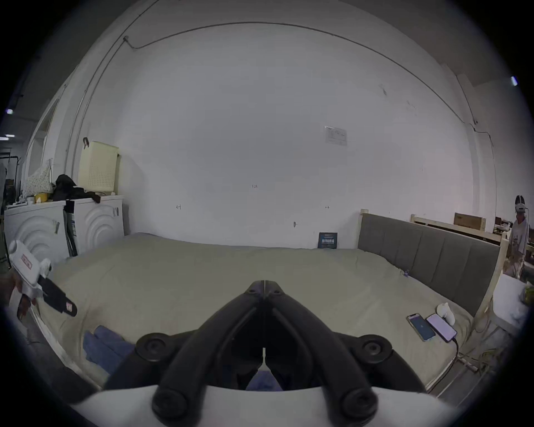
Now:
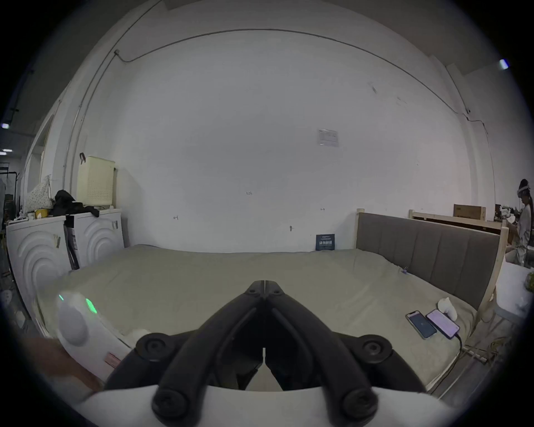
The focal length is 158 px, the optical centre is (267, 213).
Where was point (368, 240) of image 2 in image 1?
[370, 241]
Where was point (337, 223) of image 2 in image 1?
[340, 223]
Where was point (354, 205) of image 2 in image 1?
[358, 206]
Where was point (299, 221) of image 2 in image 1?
[302, 218]
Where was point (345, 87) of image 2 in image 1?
[356, 87]
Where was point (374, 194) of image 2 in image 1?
[378, 196]
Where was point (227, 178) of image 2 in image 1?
[233, 170]
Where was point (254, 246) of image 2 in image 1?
[256, 240]
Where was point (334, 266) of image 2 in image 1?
[336, 265]
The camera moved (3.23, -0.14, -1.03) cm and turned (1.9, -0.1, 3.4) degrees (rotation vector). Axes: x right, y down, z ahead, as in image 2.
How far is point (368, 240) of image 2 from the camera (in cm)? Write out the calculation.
Match in image 1: (370, 241)
Lens distortion: too large to triangulate
Depth ≈ 102.0 cm
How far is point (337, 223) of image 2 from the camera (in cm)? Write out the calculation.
Match in image 1: (340, 223)
Lens distortion: too large to triangulate
Depth ≈ 126.6 cm
